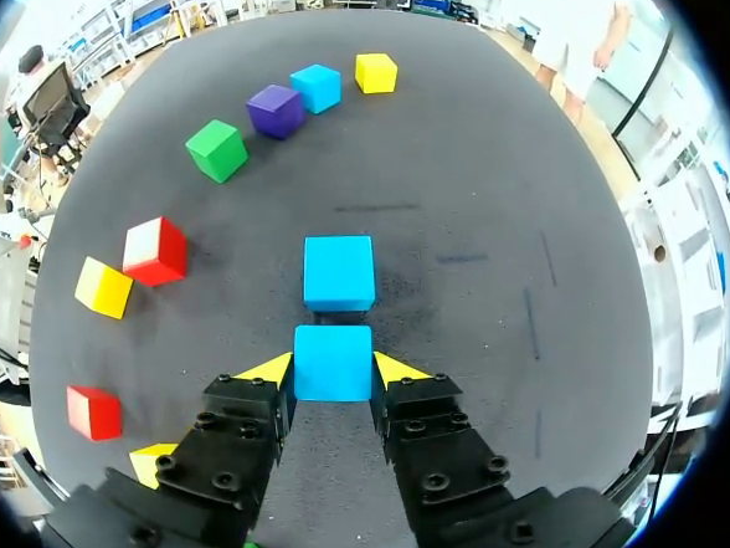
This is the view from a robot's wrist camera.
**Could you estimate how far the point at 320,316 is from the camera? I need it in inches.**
~5.3 in.

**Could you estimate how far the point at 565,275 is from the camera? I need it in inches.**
~6.1 in.

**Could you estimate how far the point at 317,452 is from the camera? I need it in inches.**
~4.4 in.

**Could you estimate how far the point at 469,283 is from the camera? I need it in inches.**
~5.8 in.

